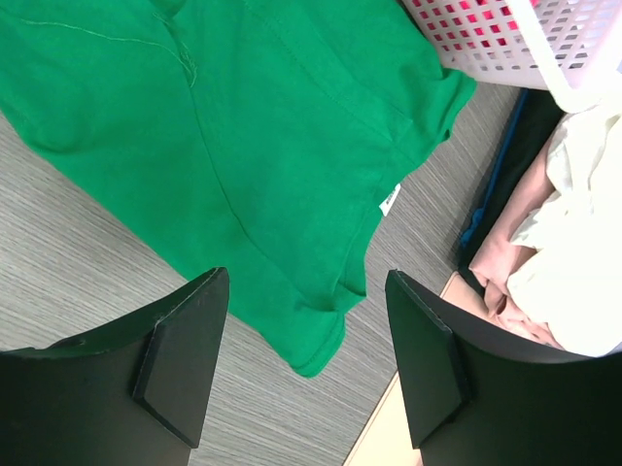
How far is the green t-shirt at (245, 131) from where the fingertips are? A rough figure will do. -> Approximately 12 centimeters.
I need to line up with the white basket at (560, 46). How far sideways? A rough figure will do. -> Right 19 centimeters.
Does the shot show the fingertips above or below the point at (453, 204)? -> Below.
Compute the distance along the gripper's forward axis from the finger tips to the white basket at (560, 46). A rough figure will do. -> Approximately 21 centimeters.
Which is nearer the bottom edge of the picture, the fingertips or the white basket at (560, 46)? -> The fingertips.
